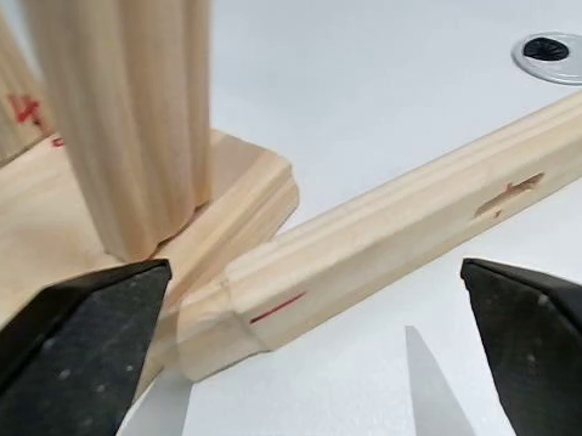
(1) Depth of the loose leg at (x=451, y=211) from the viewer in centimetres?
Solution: The distance between the camera and the loose leg at (x=451, y=211) comes out to 13.1 centimetres.
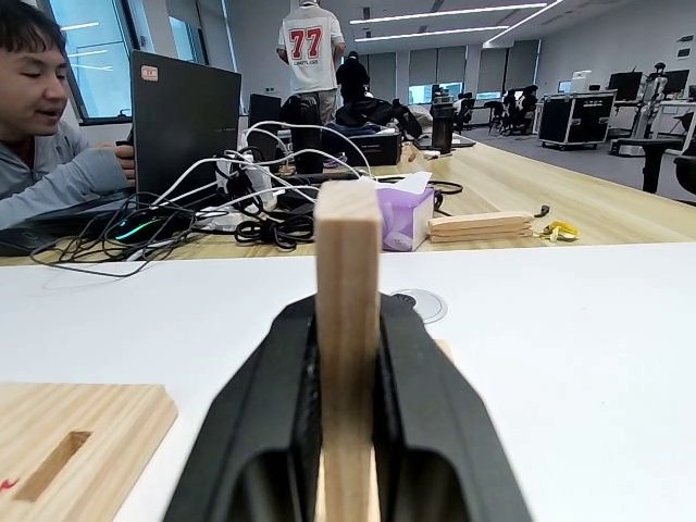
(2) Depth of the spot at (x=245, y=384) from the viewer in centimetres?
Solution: The distance between the camera and the spot at (x=245, y=384) comes out to 6.1 centimetres.
